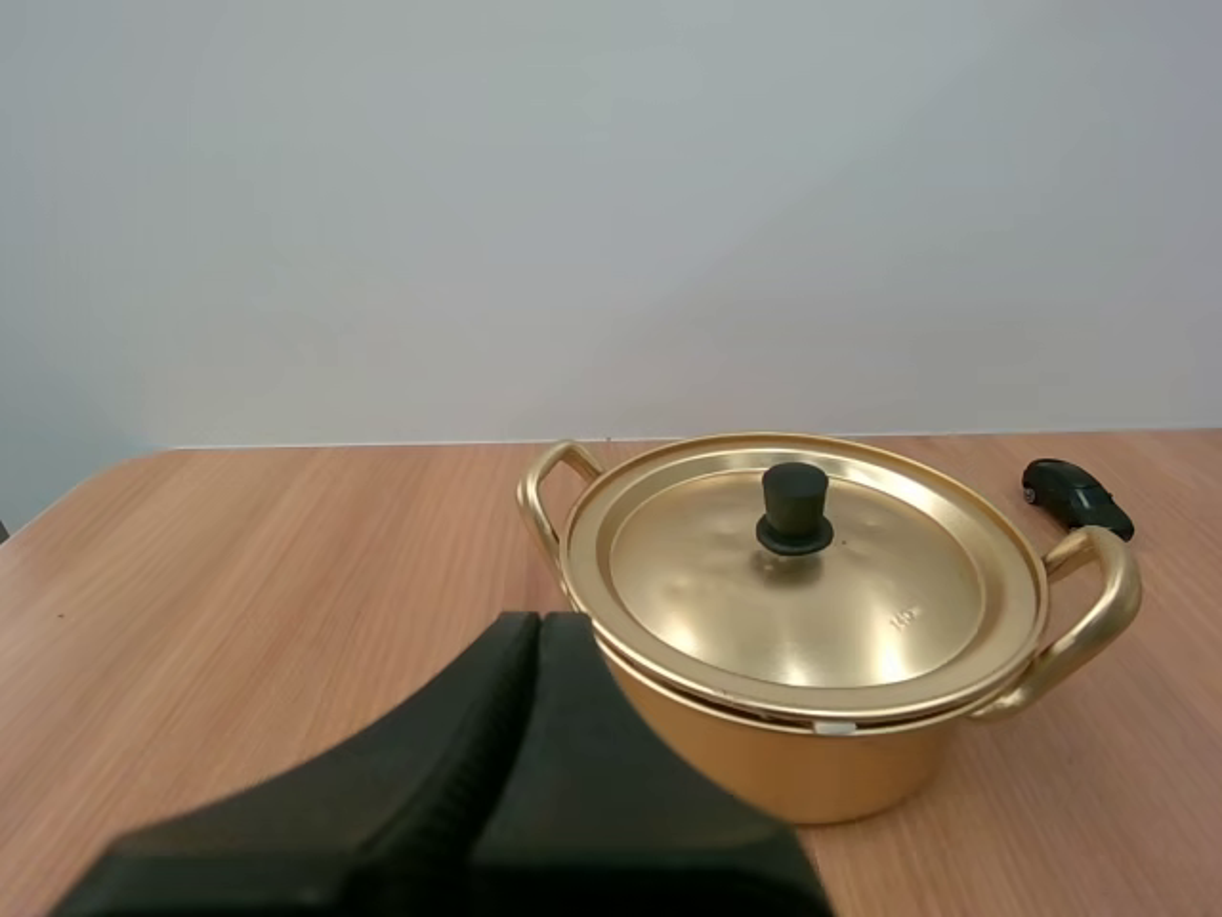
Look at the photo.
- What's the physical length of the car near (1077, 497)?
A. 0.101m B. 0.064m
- B
